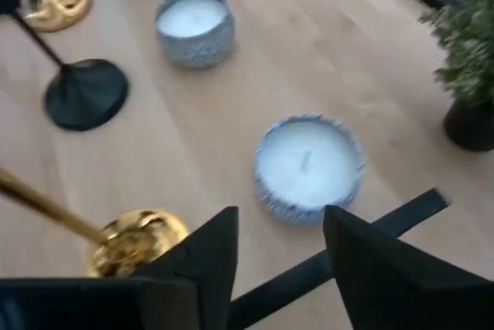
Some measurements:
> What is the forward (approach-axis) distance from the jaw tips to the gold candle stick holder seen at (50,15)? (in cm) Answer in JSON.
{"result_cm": 21.6}
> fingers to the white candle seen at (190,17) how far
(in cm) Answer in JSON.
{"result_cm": 19.1}
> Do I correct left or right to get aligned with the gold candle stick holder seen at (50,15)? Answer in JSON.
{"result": "left"}
